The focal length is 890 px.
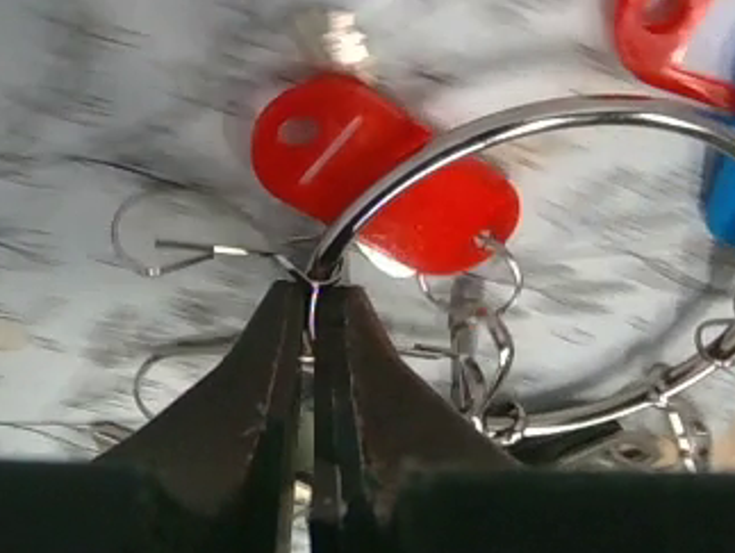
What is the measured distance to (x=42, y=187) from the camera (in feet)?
0.437

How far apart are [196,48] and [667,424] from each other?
5.20 inches

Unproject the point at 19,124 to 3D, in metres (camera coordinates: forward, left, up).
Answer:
(0.125, 0.051, 0.022)

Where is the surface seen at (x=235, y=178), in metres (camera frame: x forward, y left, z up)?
(0.137, 0.021, 0.015)

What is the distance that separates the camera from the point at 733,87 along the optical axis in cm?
13.3

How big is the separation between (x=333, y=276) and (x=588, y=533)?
0.108 meters

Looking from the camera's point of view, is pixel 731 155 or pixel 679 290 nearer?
pixel 731 155

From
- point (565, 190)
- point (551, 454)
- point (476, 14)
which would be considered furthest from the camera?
point (551, 454)

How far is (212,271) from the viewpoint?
15.0cm

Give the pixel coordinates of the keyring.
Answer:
(551, 121)

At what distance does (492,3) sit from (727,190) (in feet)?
0.176

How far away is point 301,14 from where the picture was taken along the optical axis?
0.119 meters

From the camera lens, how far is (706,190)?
0.503 ft

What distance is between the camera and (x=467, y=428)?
0.089 m

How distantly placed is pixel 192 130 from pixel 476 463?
7.3 centimetres

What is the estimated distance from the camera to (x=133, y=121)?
0.127m

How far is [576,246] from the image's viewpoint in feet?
0.521

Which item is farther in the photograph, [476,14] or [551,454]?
[551,454]
